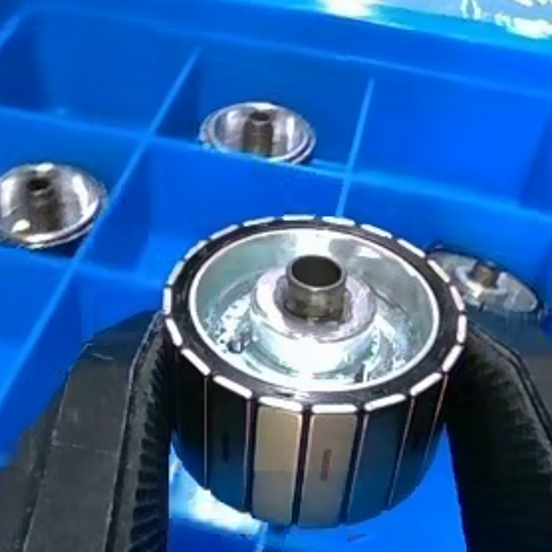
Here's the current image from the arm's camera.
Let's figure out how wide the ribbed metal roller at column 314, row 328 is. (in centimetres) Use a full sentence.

Measured across, the ribbed metal roller at column 314, row 328 comes to 2.9 cm.

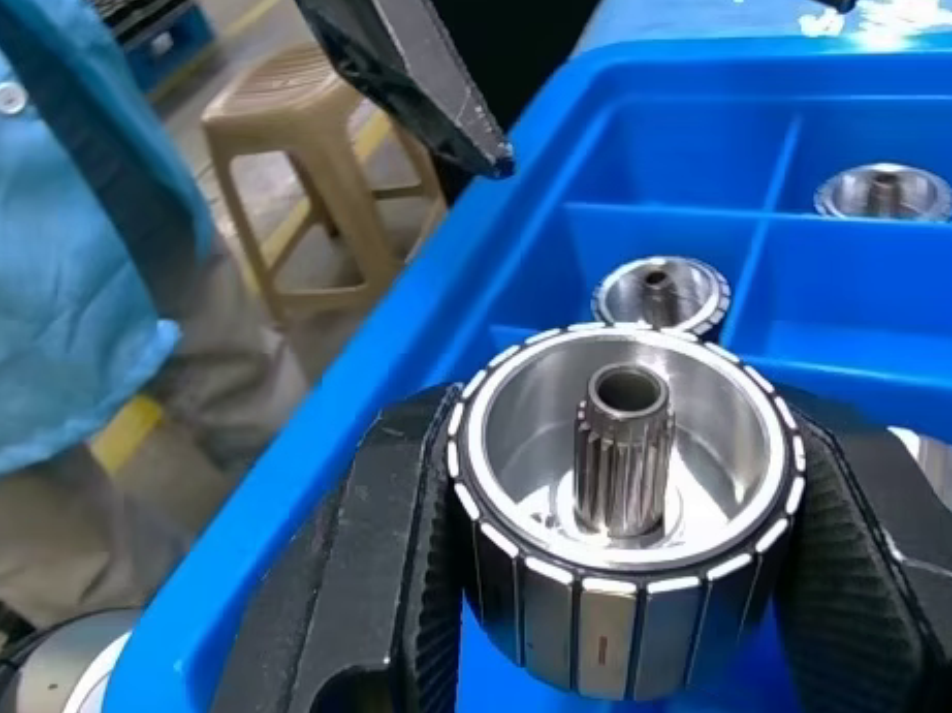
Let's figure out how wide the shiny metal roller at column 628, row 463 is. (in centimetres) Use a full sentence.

Measured across, the shiny metal roller at column 628, row 463 comes to 3.1 cm.

